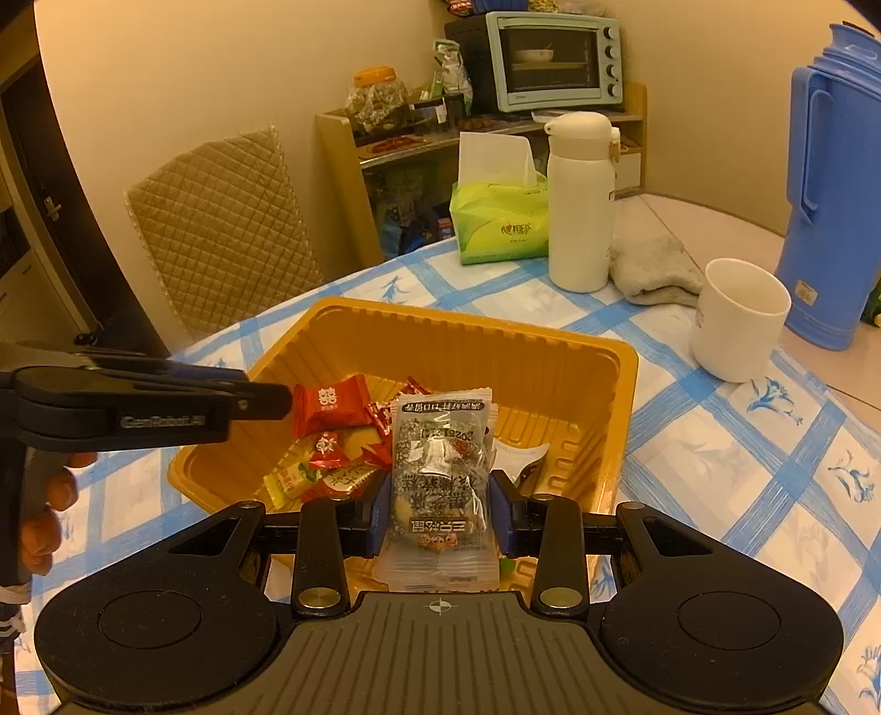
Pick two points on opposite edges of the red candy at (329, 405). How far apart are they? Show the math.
Physical size ≈ 3.5 cm
Endpoints: (326, 387), (334, 429)
Apparent size = √((334 − 326)² + (429 − 387)²) = 43 px
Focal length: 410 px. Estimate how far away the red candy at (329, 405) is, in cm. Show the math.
Distance = focal length × physical size / apparent size = 410 × 3.5 / 43 = 33.4 cm
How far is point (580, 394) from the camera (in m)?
0.286
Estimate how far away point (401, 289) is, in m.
0.475
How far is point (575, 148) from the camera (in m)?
0.316
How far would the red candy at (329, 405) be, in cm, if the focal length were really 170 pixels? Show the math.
Distance = focal length × physical size / apparent size = 170 × 3.5 / 43 = 13.8 cm
